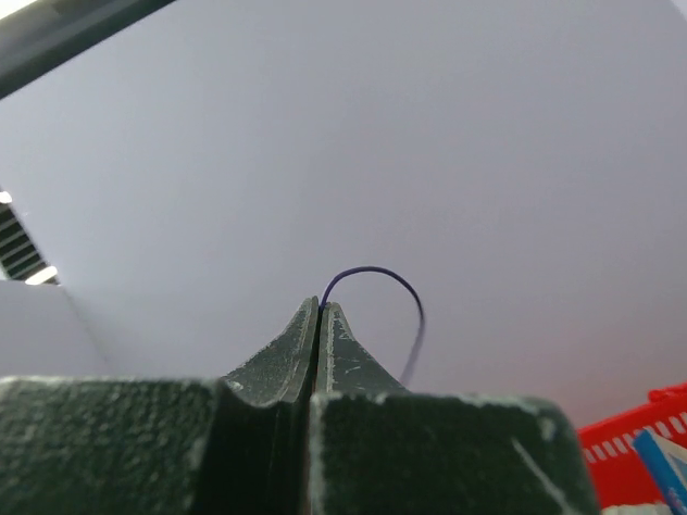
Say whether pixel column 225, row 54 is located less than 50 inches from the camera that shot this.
Yep.
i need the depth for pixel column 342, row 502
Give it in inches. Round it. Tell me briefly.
1 inch or so.
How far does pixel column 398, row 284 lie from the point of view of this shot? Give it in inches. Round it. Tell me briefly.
I'd estimate 29 inches.
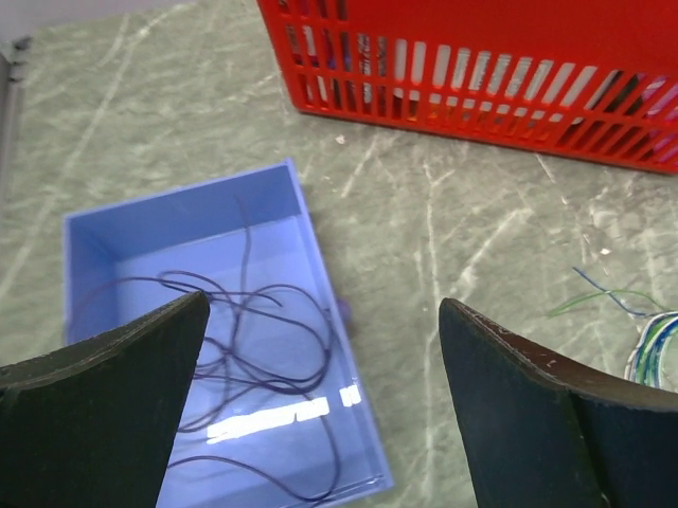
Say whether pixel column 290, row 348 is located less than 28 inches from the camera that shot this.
Yep.
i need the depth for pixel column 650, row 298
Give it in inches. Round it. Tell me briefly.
13 inches or so.
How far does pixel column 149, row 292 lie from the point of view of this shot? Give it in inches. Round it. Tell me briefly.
I'd estimate 13 inches.
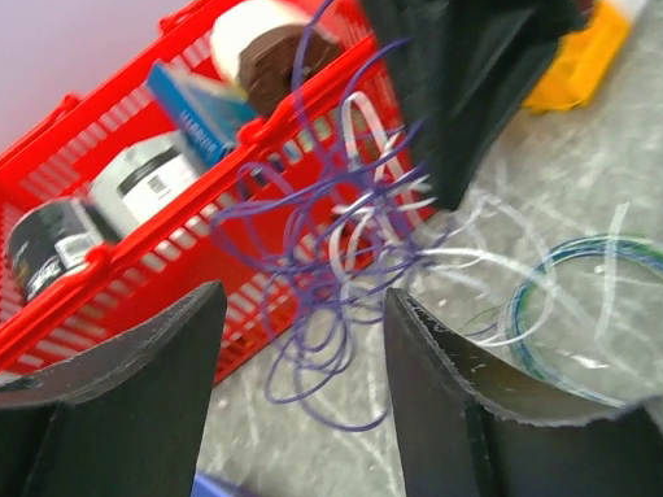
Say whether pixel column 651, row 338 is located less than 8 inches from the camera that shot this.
Nope.
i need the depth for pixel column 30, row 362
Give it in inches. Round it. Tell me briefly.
16 inches or so.
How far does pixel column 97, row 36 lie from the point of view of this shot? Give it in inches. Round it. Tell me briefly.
I'd estimate 25 inches.
